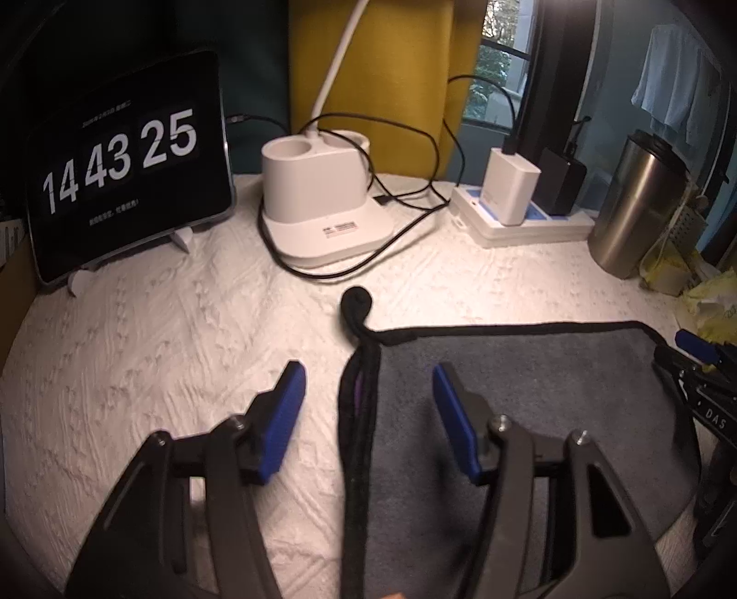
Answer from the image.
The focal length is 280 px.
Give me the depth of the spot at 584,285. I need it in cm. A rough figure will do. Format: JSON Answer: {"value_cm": 22}
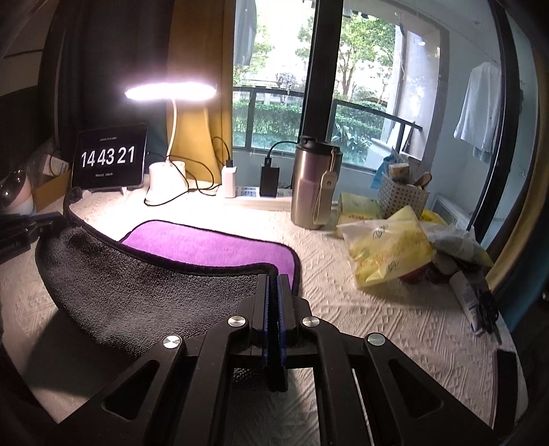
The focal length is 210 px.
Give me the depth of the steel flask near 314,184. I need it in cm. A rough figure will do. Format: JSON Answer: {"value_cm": 36}
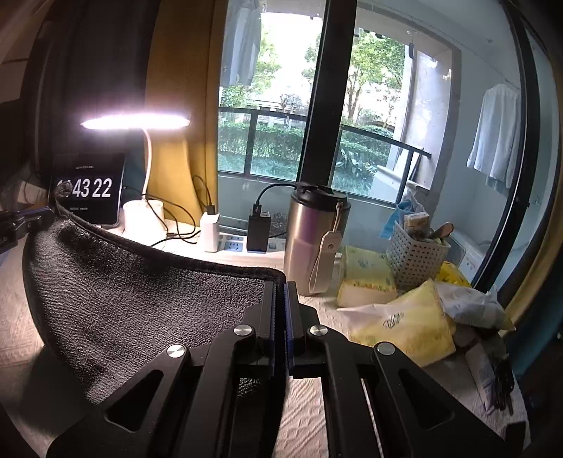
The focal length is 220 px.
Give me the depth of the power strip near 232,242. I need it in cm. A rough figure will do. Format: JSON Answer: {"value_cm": 41}
